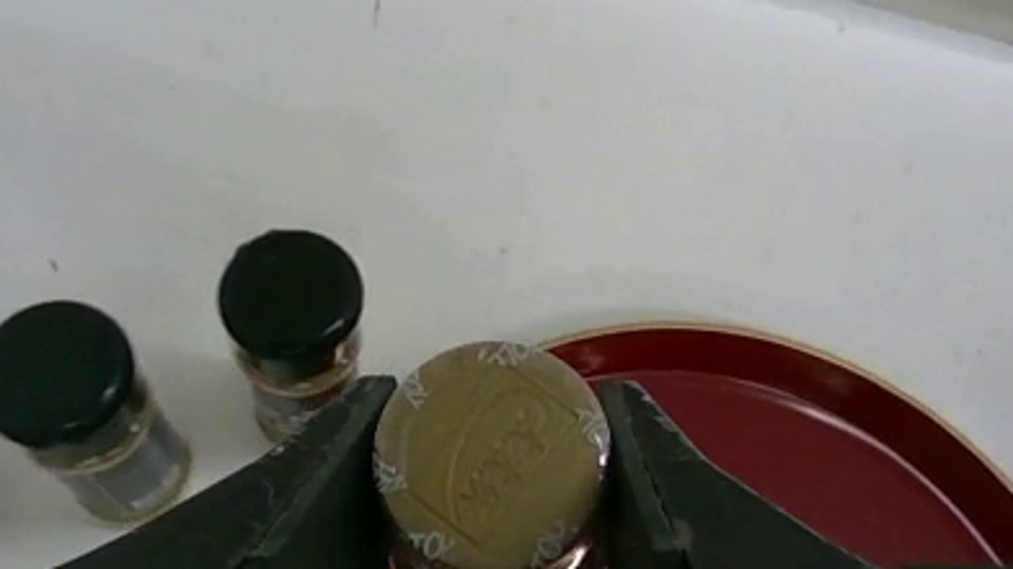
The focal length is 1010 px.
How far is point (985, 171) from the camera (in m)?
0.474
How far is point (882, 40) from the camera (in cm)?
50.1
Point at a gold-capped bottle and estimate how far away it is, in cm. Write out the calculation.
Pixel: (489, 459)
Endpoints: (381, 494), (597, 515)
Apparent size = sqrt((597 - 381)**2 + (515 - 494)**2) = 217 px
Physical size ~ 2.5 cm
Depth = focal length * physical size / apparent size = 1010 * 2.5 / 217 = 11.6 cm
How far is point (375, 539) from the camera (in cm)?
13.1
